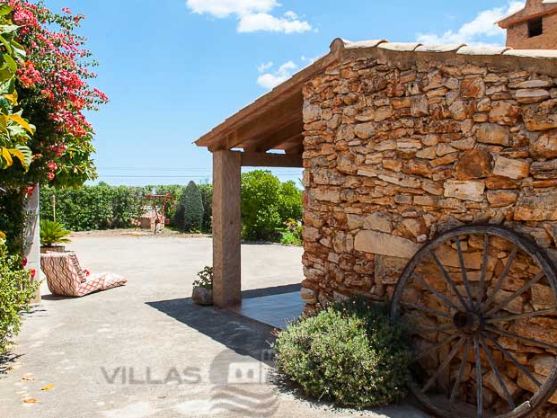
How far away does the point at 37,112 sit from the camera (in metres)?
6.98

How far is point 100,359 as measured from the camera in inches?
219

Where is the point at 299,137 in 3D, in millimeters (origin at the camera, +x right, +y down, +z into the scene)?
(368, -1243, 8243)

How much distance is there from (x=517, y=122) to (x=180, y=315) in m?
5.63

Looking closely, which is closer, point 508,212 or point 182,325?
point 508,212

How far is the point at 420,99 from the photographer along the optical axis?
4.75 metres

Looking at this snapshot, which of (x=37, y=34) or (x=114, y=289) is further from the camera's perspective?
(x=114, y=289)

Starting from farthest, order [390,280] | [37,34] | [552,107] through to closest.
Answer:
[37,34] → [390,280] → [552,107]

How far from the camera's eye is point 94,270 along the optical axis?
12.0 meters

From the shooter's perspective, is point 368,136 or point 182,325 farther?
point 182,325

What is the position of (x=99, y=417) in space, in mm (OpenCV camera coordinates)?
(-1550, 1802, 4037)

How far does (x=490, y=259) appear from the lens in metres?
4.26

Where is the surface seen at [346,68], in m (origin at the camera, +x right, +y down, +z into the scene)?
(0.78, -1.62, 5.45)

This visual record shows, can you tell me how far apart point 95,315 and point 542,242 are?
21.3 ft

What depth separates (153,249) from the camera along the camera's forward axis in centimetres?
1674

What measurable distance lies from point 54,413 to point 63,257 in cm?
521

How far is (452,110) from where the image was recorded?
4.50 metres

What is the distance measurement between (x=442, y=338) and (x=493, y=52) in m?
2.68

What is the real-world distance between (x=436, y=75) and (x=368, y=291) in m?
2.38

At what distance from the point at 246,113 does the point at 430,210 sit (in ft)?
10.9

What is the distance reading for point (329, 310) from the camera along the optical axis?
4.91 meters

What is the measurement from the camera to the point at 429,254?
15.3 feet

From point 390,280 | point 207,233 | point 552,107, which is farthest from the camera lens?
point 207,233
